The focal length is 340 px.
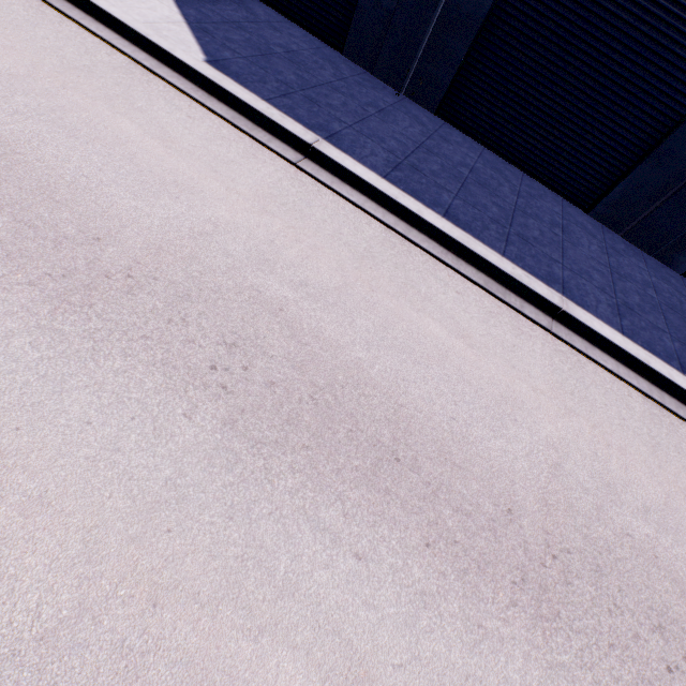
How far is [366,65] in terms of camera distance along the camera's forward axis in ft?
30.7

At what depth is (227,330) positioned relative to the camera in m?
3.45

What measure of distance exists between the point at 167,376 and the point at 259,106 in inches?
202

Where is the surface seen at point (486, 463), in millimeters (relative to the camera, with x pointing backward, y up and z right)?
(-3689, -1297, 1539)

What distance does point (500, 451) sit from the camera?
3.85 meters

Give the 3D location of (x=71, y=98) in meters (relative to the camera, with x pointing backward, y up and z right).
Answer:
(-4.60, 3.28, -3.64)

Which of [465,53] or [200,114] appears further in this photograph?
[465,53]

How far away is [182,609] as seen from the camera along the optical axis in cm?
218

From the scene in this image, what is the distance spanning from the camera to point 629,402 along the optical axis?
5.36 m

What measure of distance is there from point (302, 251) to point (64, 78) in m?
4.16

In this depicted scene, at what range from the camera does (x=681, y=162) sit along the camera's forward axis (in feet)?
26.1

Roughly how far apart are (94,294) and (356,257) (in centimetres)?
312

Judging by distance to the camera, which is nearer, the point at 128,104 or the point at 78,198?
the point at 78,198

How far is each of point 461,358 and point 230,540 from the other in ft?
11.0

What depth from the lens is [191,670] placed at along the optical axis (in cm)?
204

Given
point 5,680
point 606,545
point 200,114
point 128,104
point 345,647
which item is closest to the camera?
point 5,680

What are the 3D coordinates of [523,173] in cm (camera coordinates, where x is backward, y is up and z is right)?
(-961, 476, 506)

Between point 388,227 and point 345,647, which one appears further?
point 388,227

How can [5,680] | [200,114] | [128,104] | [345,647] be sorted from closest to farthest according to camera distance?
1. [5,680]
2. [345,647]
3. [128,104]
4. [200,114]

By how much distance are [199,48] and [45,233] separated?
17.2 ft

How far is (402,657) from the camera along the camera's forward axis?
8.05ft

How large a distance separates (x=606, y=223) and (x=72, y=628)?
12.4 m

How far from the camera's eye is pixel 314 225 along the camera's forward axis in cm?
497
